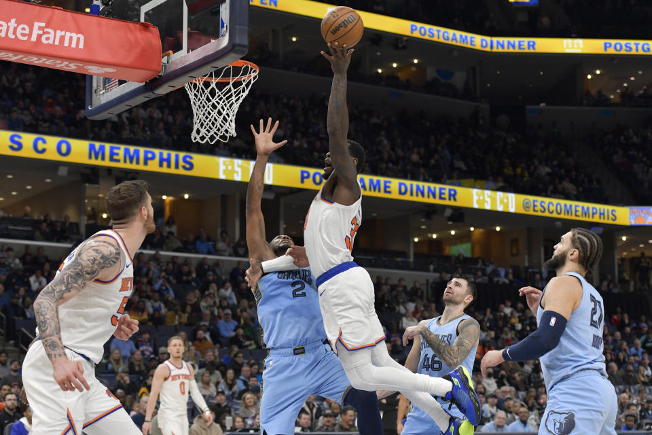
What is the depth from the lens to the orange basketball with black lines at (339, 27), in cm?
539.1
